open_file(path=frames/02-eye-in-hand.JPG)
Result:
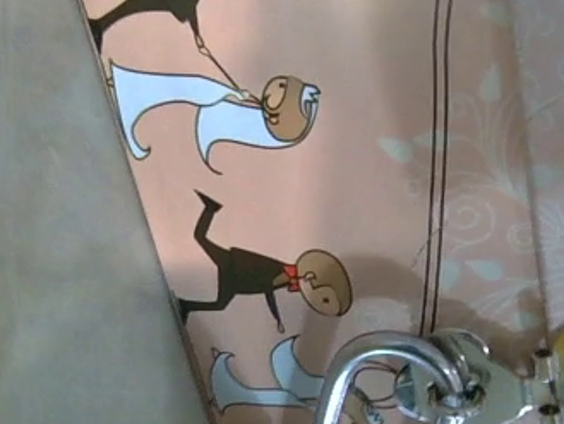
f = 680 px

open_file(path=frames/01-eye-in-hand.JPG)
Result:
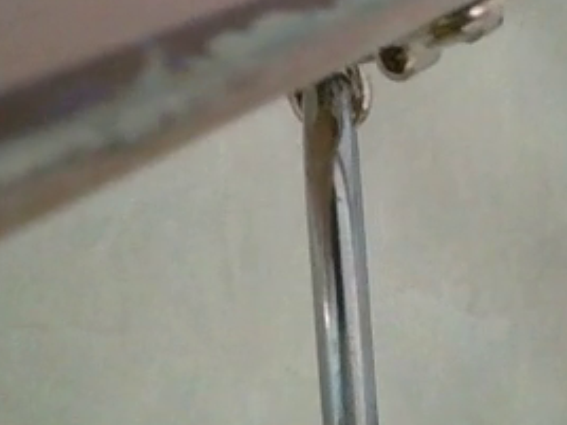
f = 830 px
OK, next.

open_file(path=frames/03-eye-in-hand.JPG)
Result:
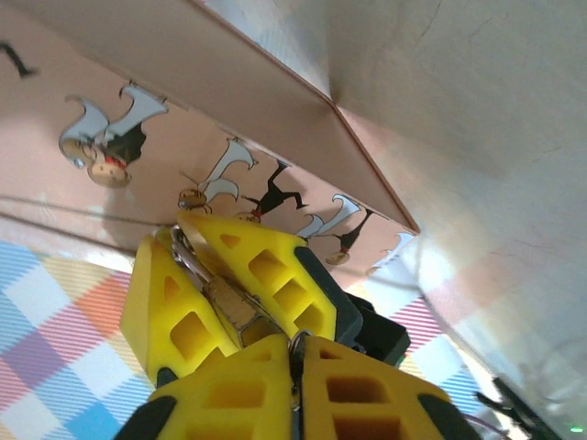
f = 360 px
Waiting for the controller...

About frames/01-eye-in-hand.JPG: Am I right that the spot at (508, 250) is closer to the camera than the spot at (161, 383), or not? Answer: nope
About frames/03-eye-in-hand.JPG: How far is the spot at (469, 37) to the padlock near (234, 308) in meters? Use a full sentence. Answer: In the real scene, the spot at (469, 37) and the padlock near (234, 308) are separated by 0.107 meters, point to point.
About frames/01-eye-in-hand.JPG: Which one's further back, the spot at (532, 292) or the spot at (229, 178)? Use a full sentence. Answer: Checking the spot at (532, 292) against the spot at (229, 178), the farther from the camera turns out to be the spot at (532, 292).
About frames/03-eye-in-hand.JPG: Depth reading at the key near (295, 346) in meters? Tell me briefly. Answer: The depth of the key near (295, 346) is 0.082 meters.
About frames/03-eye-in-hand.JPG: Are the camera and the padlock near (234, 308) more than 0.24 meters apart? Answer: nope
